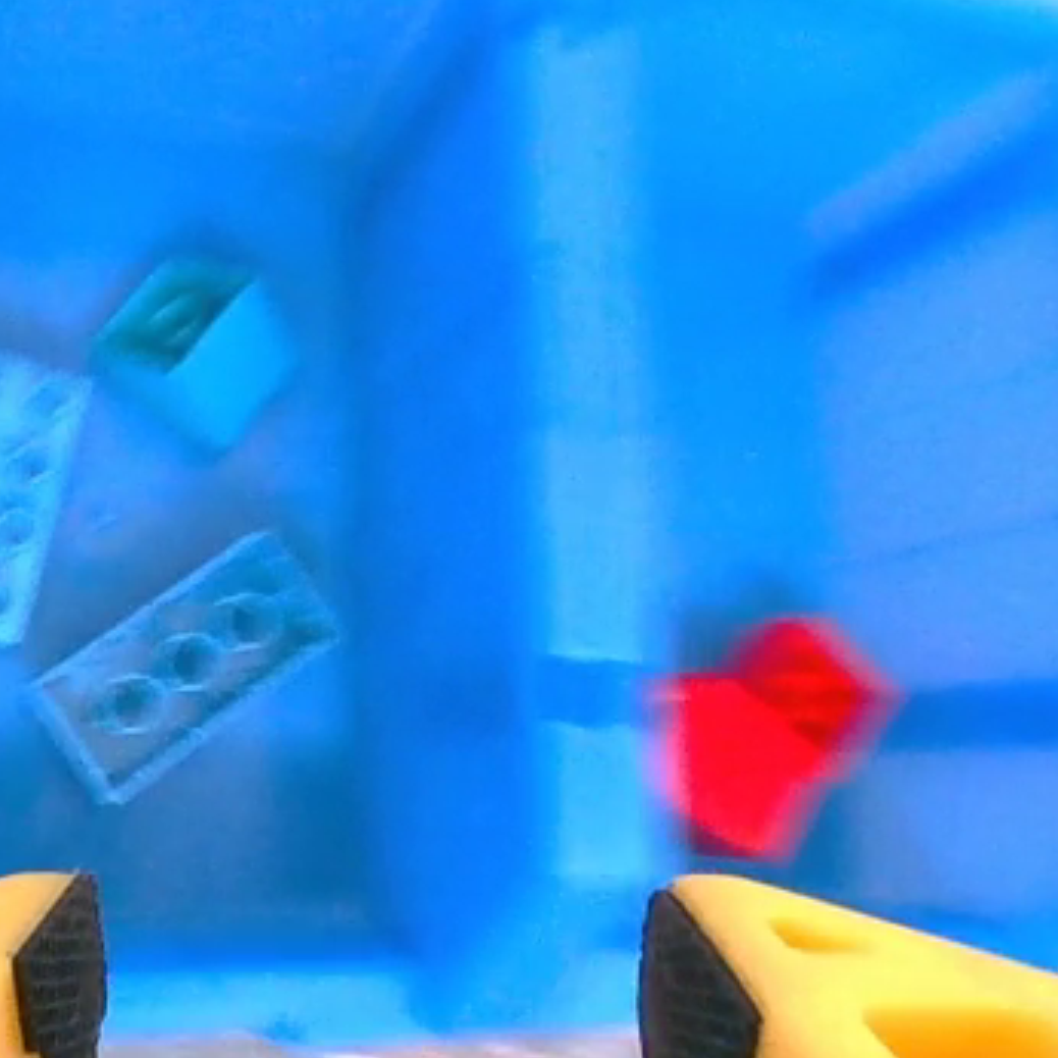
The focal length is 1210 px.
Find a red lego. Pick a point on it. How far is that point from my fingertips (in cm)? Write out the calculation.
Where the fingertips would meet: at (373, 931), depth ≈ 9.4 cm
Red lego: at (769, 729), depth ≈ 30.9 cm
Forward = object depth - fingertip depth = 30.9 - 9.4 = 21.5 cm
Right of the fingertips ≈ 10.5 cm
Down from the fingertips ≈ 2.8 cm
Straight-line distance = sqrt(forward^2 + right^2 + down^2) = sqrt(21.5^2 + 10.5^2 + 2.8^2) = 24.1 cm
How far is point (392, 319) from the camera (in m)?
0.292
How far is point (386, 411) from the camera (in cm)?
29.1
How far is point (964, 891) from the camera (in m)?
0.299
